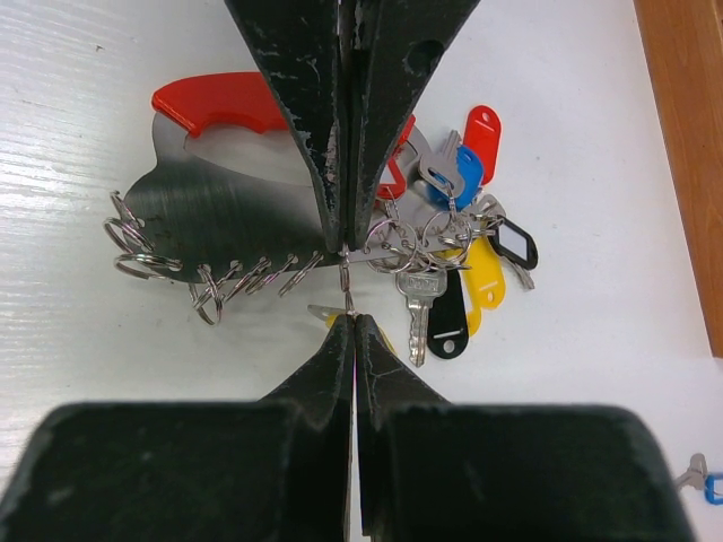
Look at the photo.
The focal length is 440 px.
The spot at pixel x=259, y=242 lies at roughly 145 mm from the camera.
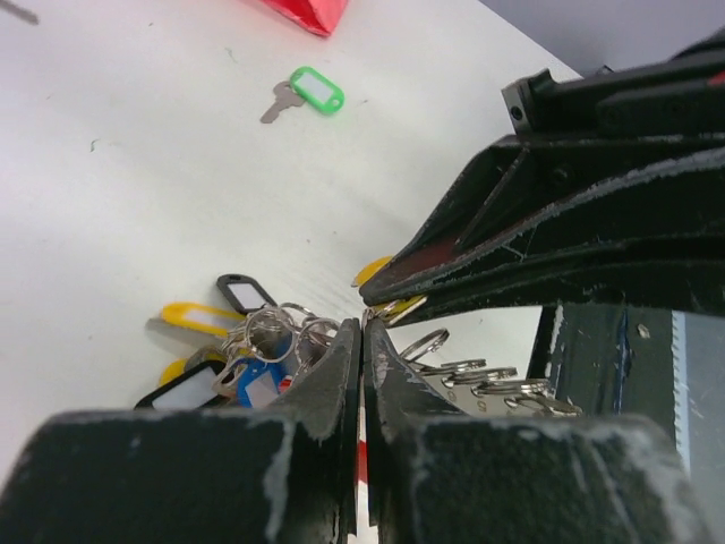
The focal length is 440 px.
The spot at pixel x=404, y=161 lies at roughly 356 mm from the camera.
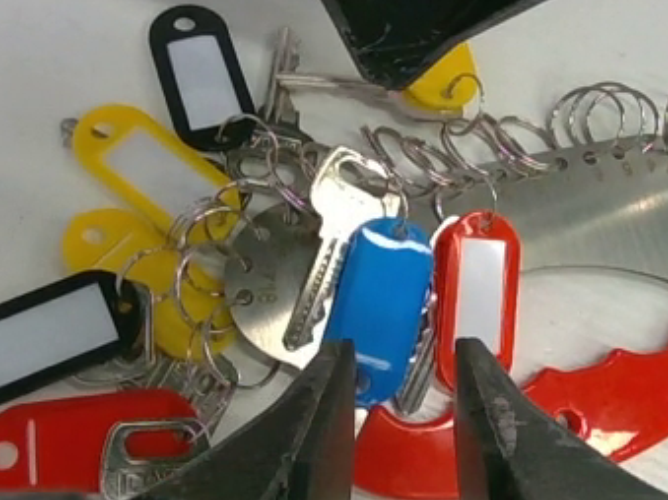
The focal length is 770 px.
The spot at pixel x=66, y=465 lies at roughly 178 mm from the camera.
